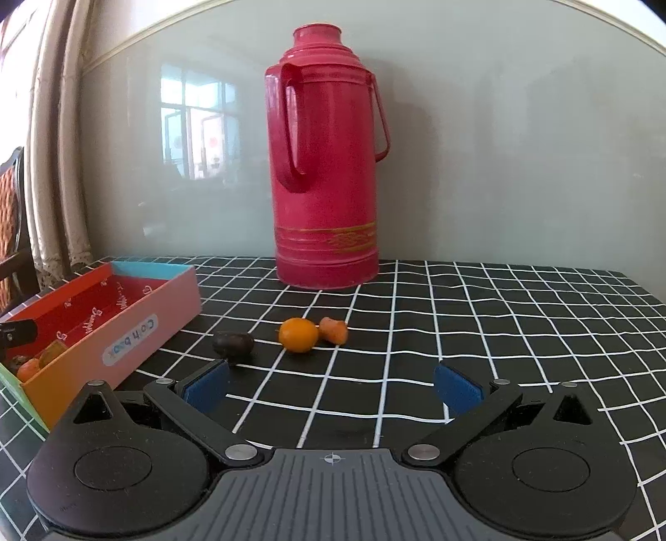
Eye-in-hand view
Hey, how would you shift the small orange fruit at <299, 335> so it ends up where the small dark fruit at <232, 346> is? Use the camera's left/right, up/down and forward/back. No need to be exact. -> 2 inches left / 0 inches down / 0 inches back
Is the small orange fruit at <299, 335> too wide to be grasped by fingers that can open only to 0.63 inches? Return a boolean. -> true
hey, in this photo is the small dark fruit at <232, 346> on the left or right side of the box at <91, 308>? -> right
